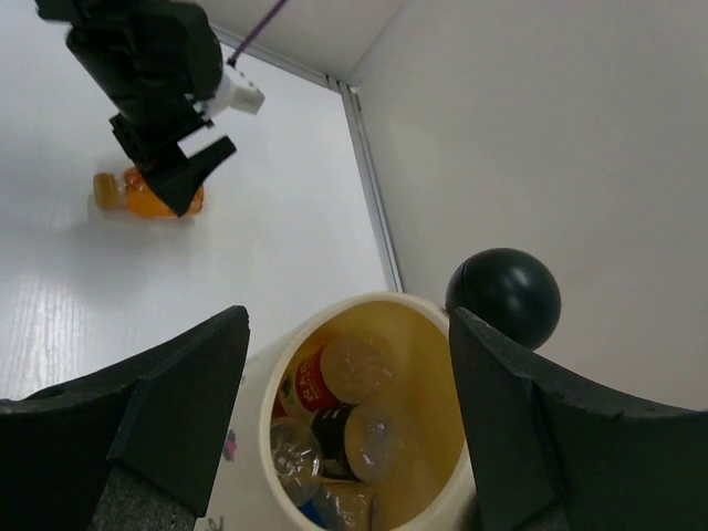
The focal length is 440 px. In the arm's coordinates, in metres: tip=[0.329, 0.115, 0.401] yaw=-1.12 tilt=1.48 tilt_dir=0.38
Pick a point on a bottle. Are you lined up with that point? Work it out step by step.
Bottle: pixel (352, 370)
Where the gripper would land if lowered vertically: (103, 459)
Offset right in the picture ≈ 0.123 m
Offset up in the picture ≈ 0.054 m
Picture right, in the arm's axes = (cos(yaw), sin(yaw)) = (cos(-1.12), sin(-1.12)) = (0.436, -0.900)
Picture up, in the arm's axes = (-sin(yaw), cos(yaw)) = (0.900, 0.436)
Move = offset right × picture right + offset up × picture up = 0.123 × (0.436, -0.900) + 0.054 × (0.900, 0.436) = (0.102, -0.087) m
Goal = tip + move = (0.329, 0.115) + (0.102, -0.087) = (0.431, 0.028) m
Distance to move = √(0.102² + (-0.087)²) = 0.134 m
Lined up (within 0.02 m)? 0.134 ≥ 0.02, so no
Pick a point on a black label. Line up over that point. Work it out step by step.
Black label: pixel (330, 420)
Where the gripper would land if lowered vertically: (103, 459)
Offset right in the picture ≈ 0.134 m
Offset up in the picture ≈ 0.024 m
Picture right, in the arm's axes = (cos(yaw), sin(yaw)) = (cos(-1.12), sin(-1.12)) = (0.436, -0.900)
Picture up, in the arm's axes = (-sin(yaw), cos(yaw)) = (0.900, 0.436)
Move = offset right × picture right + offset up × picture up = 0.134 × (0.436, -0.900) + 0.024 × (0.900, 0.436) = (0.080, -0.110) m
Goal = tip + move = (0.329, 0.115) + (0.080, -0.110) = (0.409, 0.005) m
Distance to move = √(0.080² + (-0.110)²) = 0.136 m
Lined up to begin with (within 0.02 m)? 0.136 ≥ 0.02, so no
